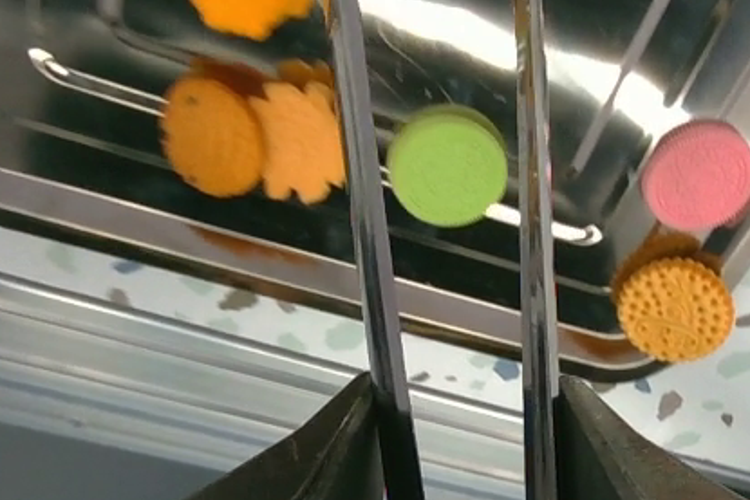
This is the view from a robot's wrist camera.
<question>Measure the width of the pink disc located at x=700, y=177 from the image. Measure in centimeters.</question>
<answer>About 4.3 cm.</answer>
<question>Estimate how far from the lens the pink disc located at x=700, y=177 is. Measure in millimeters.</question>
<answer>About 278 mm.</answer>
